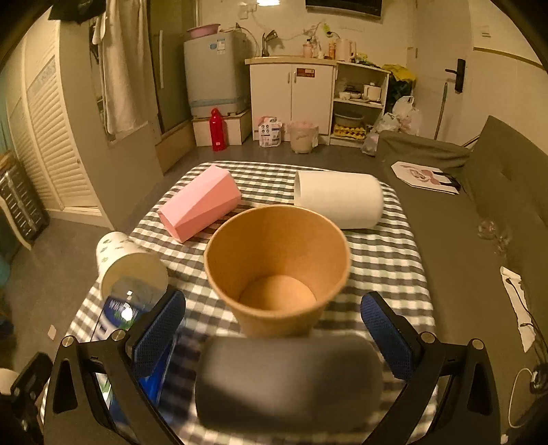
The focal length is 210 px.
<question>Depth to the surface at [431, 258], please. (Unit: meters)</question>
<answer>0.468 meters</answer>
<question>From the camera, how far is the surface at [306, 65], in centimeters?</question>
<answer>130.7 centimeters</answer>
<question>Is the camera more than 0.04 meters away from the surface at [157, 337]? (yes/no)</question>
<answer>yes</answer>
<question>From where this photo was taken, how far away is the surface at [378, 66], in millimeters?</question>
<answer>1304 millimeters</answer>
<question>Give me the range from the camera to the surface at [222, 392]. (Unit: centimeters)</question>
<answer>7.8 centimeters</answer>
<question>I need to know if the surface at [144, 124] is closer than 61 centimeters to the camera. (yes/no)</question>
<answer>no</answer>
